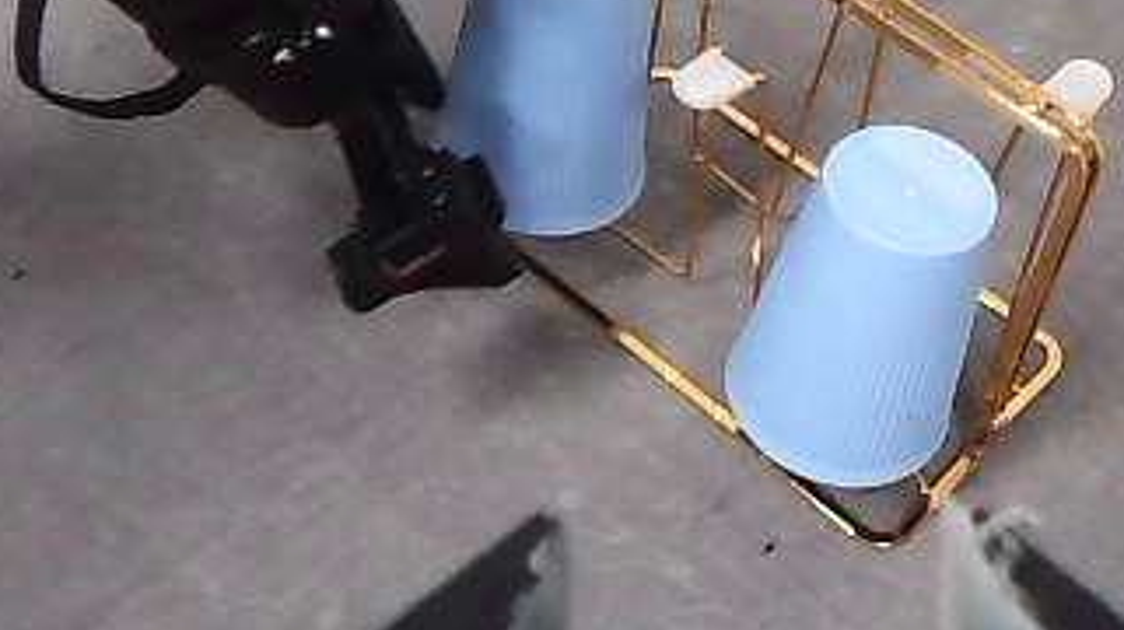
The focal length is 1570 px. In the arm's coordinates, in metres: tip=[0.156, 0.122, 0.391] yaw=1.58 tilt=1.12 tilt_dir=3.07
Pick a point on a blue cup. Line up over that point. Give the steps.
Blue cup: pixel (849, 348)
Going straight down, the gripper lands: below the image
Error right in the image ≈ 0.065 m
Error up in the image ≈ 0.238 m
Image right, in the arm's axes = (cos(yaw), sin(yaw)) = (cos(1.58), sin(1.58)) = (-0.009, 1.000)
Image up, in the arm's axes = (-sin(yaw), cos(yaw)) = (-1.000, -0.009)
Move = error right * image right + error up * image up = 0.065 * (-0.009, 1.000) + 0.238 * (-1.000, -0.009) = (-0.239, 0.063) m
New position = tip + move = (0.156, 0.122) + (-0.239, 0.063) = (-0.083, 0.185) m
Distance to move = sqrt((-0.239)^2 + 0.063^2) = 0.247 m
Already lined up (within 0.02 m)? 0.247 >= 0.02, so no
